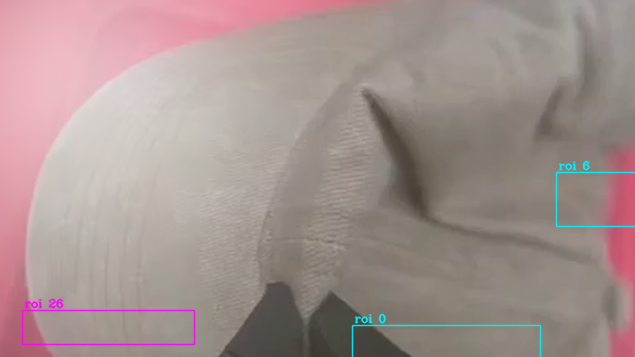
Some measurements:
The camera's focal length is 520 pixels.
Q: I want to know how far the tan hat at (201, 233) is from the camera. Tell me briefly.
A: Estimated at 11.1 centimetres.
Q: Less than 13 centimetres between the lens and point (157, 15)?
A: no
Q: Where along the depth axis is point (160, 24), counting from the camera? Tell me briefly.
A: 22.1 centimetres, roughly.
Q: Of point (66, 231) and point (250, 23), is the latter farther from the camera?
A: yes
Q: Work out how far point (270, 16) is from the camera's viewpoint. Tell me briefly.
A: I'd say 23.2 centimetres.
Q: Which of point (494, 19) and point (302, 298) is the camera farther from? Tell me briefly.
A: It would be point (494, 19).
